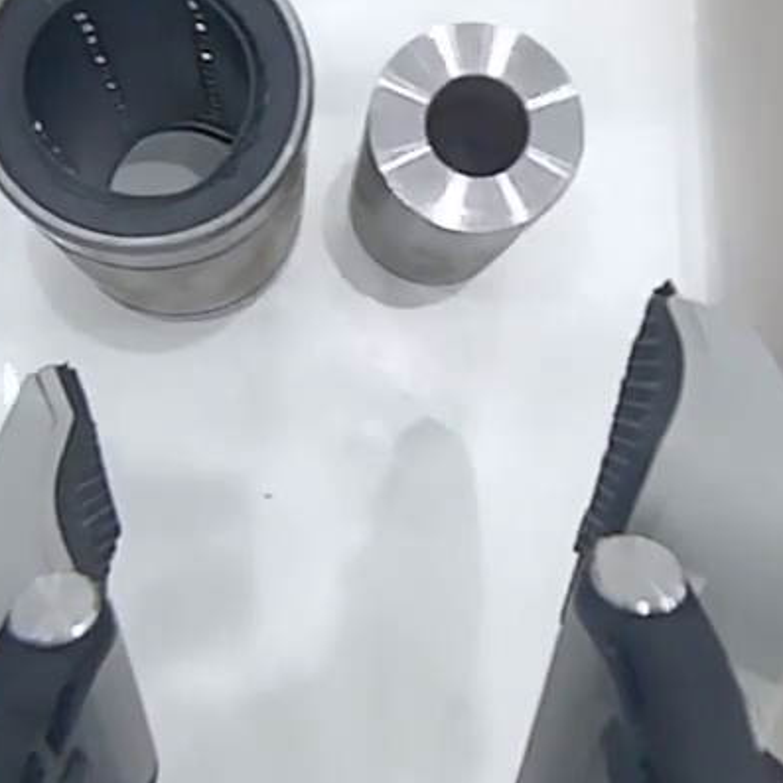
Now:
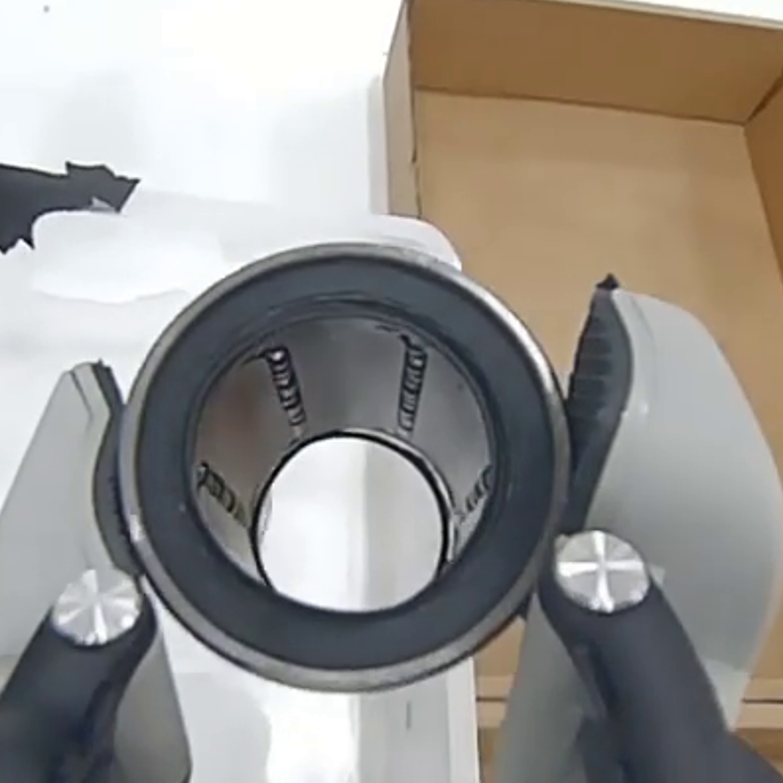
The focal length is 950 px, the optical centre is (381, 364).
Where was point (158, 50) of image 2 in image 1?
out of view
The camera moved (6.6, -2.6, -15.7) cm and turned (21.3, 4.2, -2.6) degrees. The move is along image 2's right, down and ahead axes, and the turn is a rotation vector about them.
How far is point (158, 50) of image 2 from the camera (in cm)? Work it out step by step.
Match in image 1: out of view, so can't triangulate
Estimated depth ≈ 47.6 cm
